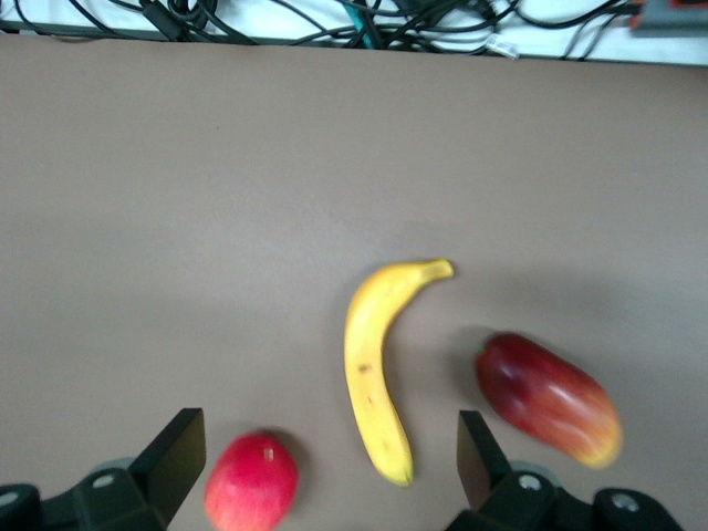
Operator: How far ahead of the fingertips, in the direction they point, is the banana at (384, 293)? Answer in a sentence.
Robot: Projected onto the approach axis, the distance from the fingertips to the banana at (384, 293) comes to 18.7 cm.
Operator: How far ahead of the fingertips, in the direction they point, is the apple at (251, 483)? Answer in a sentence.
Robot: Projected onto the approach axis, the distance from the fingertips to the apple at (251, 483) comes to 16.4 cm.
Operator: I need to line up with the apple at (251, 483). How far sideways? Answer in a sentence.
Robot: I need to move sideways to line up with the apple at (251, 483), and the move is 7.4 cm to the left.
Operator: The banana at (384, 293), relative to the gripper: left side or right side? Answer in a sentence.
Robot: To reach the banana at (384, 293), the hand has to go right.
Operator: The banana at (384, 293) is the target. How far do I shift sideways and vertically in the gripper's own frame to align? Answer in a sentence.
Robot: The in-plane displacement from the gripper axis to the banana at (384, 293) amounts to 3.2 cm to the right and 2.7 cm up.
